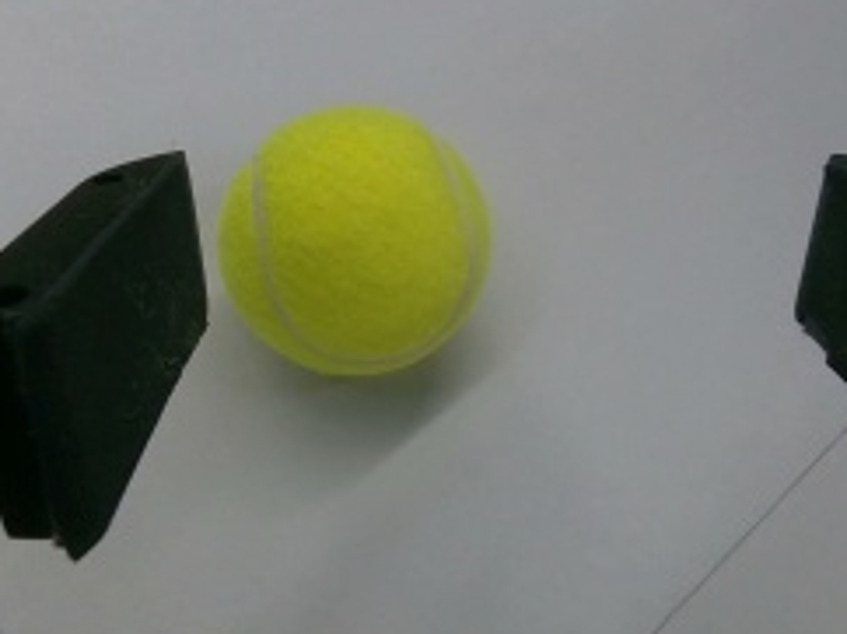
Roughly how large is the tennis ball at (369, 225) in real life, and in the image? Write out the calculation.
True size: about 6.2 cm
Opposite edges: (259, 337), (447, 148)
Size in the image = sqrt((447 - 259)^2 + (337 - 148)^2) = 267 px
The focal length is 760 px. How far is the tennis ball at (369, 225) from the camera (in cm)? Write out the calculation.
Depth = focal length * true size / size in the image = 760 * 6.2 / 267 = 17.6 cm
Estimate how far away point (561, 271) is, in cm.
23.5
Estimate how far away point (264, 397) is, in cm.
20.0
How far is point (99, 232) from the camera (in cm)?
7.9
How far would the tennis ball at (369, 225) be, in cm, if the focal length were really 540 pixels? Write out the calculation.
Depth = focal length * true size / size in the image = 540 * 6.2 / 267 = 12.5 cm
